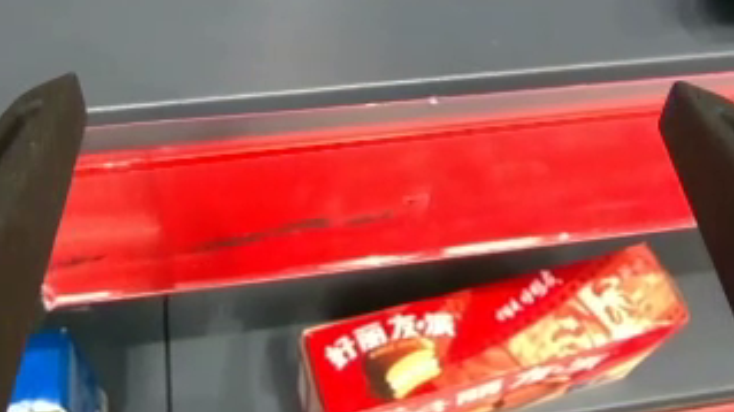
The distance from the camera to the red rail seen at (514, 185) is 8 in.
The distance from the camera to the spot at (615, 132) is 7 in.
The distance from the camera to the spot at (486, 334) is 19 in.
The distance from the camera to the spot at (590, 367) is 20 in.
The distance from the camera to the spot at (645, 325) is 19 in.
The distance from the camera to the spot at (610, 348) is 20 in.
